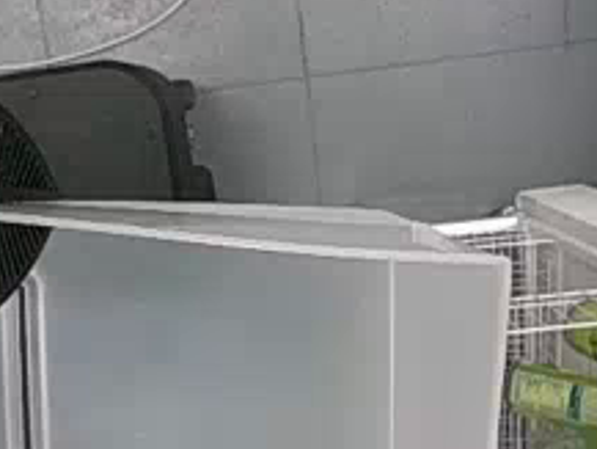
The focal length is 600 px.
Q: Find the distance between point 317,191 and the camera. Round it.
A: 40 in
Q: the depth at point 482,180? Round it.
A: 40 in
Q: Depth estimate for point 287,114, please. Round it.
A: 39 in
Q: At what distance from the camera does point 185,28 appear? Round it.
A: 37 in
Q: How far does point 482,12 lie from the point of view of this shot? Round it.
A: 38 in
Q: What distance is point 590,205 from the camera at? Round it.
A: 34 in
